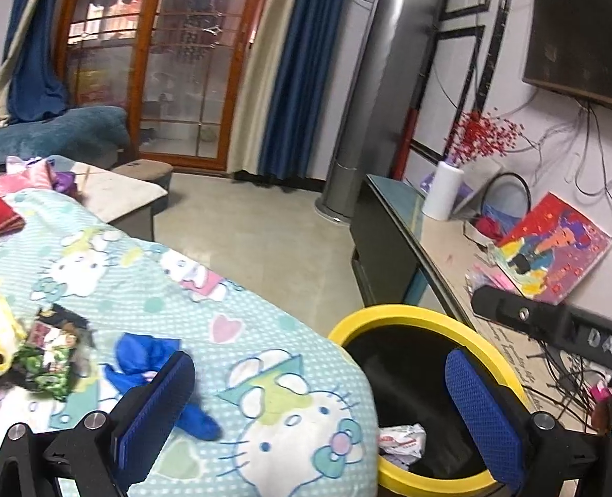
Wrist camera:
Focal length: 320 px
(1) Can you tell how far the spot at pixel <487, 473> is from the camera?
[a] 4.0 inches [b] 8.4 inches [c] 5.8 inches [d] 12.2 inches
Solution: b
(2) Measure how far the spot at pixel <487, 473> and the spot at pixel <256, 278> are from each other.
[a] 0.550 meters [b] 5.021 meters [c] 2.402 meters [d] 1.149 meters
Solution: d
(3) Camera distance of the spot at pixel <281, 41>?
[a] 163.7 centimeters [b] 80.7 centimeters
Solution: a
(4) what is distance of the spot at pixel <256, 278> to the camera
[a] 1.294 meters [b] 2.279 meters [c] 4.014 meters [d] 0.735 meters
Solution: a
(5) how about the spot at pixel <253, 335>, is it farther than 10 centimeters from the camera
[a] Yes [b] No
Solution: a
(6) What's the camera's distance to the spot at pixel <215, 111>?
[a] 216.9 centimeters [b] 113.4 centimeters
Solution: a
